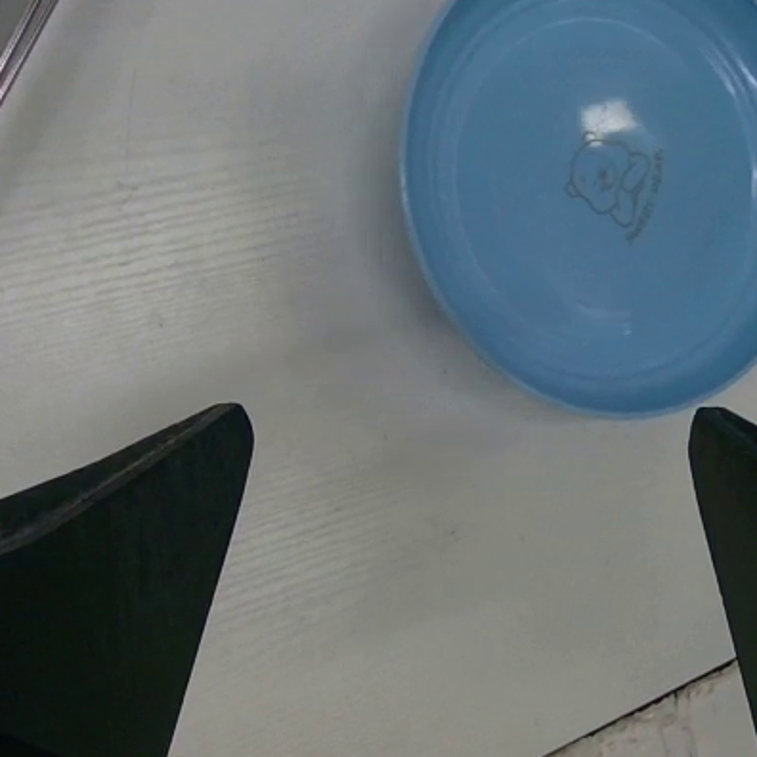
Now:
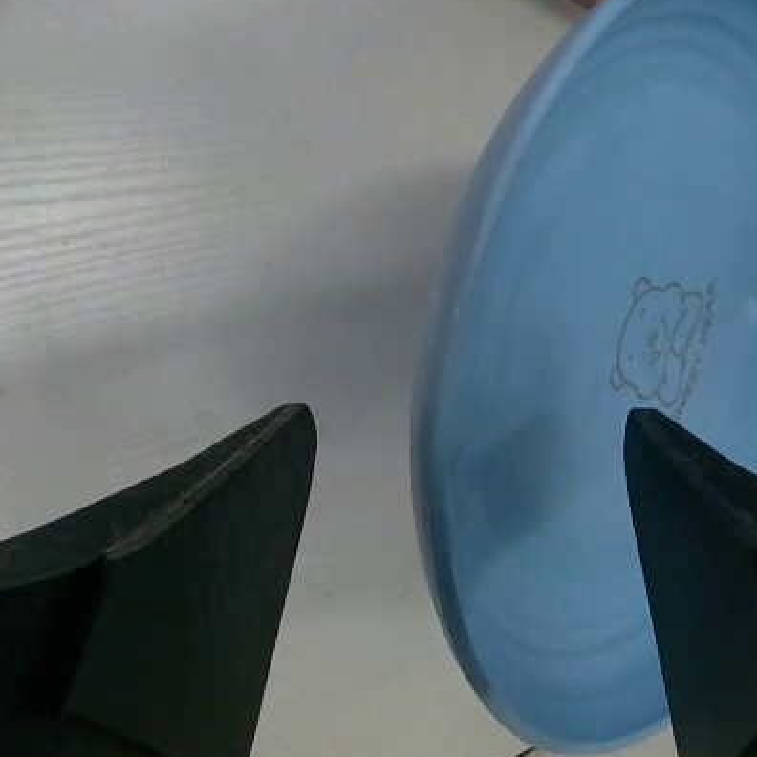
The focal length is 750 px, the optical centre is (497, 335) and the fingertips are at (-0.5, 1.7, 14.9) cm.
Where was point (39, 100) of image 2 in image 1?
[190, 58]
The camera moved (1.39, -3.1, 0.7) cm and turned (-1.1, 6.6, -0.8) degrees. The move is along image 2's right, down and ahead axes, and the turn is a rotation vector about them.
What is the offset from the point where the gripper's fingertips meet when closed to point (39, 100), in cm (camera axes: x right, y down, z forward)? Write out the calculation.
In image 1: (190, 58)
Lens distortion: small
With the camera's turn undone = (190, 58) rotated by (1.1, -6.6, 0.8) degrees = (85, 20)
Parallax in y = 20 - 100 = -80 px
Pixels from centre = 20 - 335 = -315 px
Depth = (focal length · move down - pixels from centre · move ahead) / parallax = (750 · (-3.1) - (-315) · 0.7) / (-80) = (-2325 - (-220.5)) / (-80) = -2104.5 / (-80) = 26.3 cm
Right of the camera ≈ -16.3 cm
Down from the camera ≈ -8.3 cm
Offset = (right, down, depth) - fingertips = (-16.3, -8.3, 26.3) - (-0.5, 1.7, 14.9) = (-15.8, -10.0, 11.4) cm
Would closing now pinch that exact spot? no
